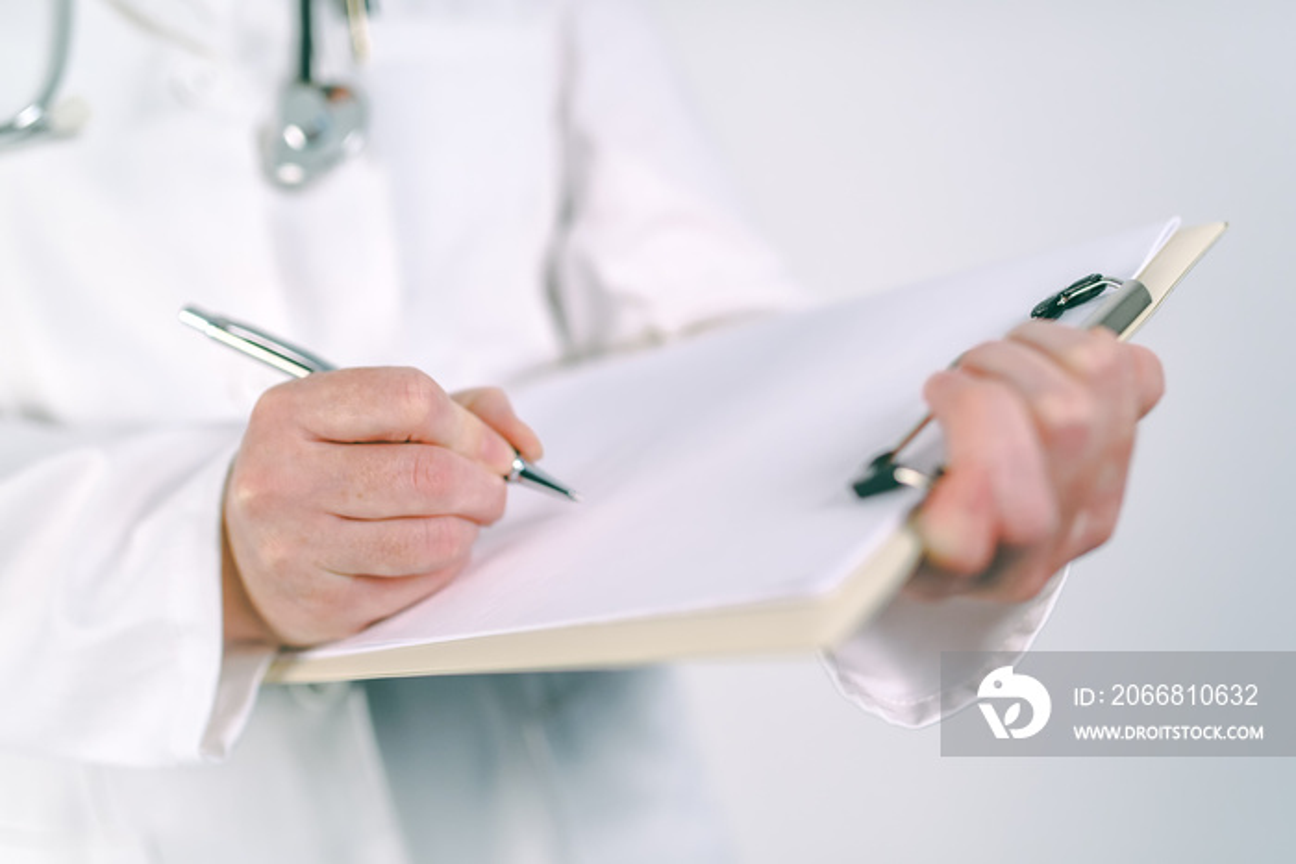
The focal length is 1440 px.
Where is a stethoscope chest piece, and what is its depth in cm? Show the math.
Location: (313, 132)
Edges: (269, 176), (352, 89)
Apparent size = √((352 - 269)² + (176 - 89)²) = 120 px
True size ≈ 4.9 cm
Depth = focal length · true size / apparent size = 1440 · 4.9 / 120 = 58.8 cm
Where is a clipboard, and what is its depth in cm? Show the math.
Location: (721, 487)
Edges: (276, 679), (1224, 228)
Apparent size = √((1224 - 276)² + (679 - 228)²) = 1050 px
True size ≈ 28.0 cm
Depth = focal length · true size / apparent size = 1440 · 28.0 / 1050 = 38.4 cm
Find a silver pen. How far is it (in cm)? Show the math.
Location: (310, 365)
Edges: (184, 309), (580, 498)
Apparent size = √((580 - 184)² + (498 - 309)²) = 439 px
True size ≈ 13.3 cm
Depth = focal length · true size / apparent size = 1440 · 13.3 / 439 = 43.6 cm
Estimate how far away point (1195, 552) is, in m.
0.764
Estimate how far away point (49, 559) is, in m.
0.452
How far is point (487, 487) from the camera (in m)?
0.410
